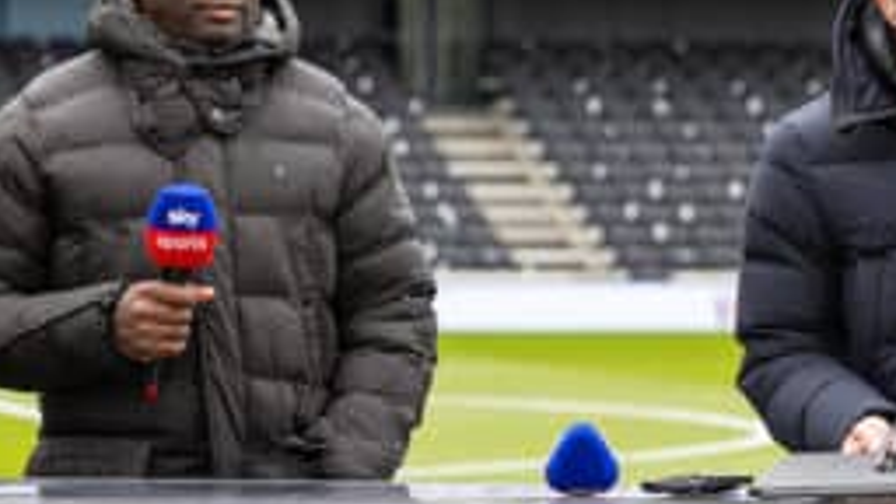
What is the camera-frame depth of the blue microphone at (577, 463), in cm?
557.8
